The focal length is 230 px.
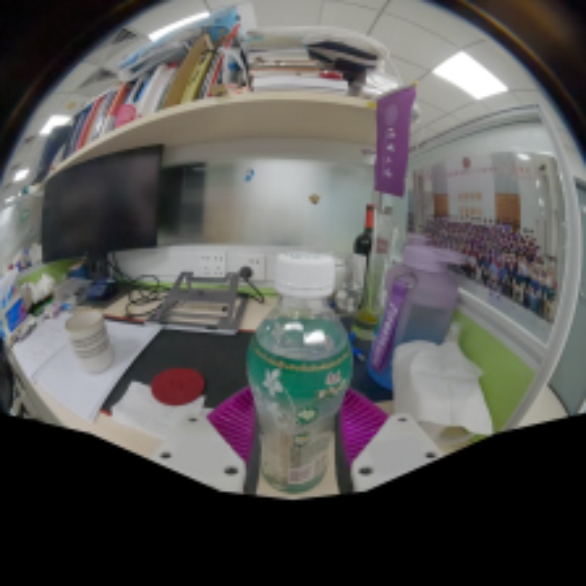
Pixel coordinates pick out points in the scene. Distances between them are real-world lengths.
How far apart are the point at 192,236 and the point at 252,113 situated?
0.407 m

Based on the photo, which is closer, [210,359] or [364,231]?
[210,359]

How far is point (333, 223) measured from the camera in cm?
63.1

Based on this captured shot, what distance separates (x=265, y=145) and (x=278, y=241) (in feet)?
0.957

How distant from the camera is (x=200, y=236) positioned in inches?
25.16

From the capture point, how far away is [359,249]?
22.46 inches

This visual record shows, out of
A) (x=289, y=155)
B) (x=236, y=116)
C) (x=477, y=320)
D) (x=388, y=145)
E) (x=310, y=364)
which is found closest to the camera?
(x=310, y=364)

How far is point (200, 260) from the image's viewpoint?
632mm

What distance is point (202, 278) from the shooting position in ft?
1.890

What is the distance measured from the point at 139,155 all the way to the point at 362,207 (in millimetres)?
687

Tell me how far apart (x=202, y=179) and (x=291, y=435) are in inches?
27.07

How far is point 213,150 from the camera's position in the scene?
0.549m

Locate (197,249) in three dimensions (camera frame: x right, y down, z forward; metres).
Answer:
(-0.283, -0.125, 0.625)

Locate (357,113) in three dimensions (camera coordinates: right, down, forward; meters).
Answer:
(0.129, -0.362, 0.343)

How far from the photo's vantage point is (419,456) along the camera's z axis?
2.38 inches

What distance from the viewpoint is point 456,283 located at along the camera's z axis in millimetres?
249

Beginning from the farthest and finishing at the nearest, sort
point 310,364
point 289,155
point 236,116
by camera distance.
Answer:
1. point 289,155
2. point 236,116
3. point 310,364

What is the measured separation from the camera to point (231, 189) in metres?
0.599

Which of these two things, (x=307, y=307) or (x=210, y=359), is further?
(x=210, y=359)

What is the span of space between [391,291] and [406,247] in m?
0.075

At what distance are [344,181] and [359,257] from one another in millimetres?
229

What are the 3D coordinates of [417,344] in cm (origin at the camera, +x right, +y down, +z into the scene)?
(14.8, 6.2, 24.1)

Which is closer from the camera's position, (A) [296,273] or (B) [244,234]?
(A) [296,273]
